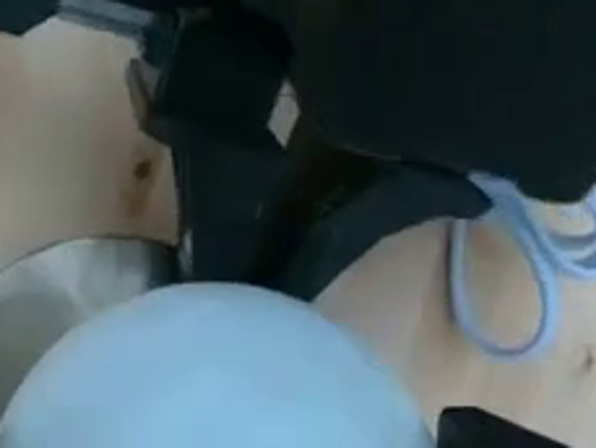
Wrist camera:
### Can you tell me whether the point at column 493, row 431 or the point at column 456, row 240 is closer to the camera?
the point at column 493, row 431

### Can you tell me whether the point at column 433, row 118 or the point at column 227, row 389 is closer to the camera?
the point at column 227, row 389

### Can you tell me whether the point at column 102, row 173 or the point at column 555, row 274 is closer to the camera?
the point at column 102, row 173

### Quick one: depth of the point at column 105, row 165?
23.4 centimeters

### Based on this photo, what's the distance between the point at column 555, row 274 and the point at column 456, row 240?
3.5 centimeters

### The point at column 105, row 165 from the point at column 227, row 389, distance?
15.2 centimeters

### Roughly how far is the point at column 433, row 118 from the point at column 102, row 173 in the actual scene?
12.9 centimeters

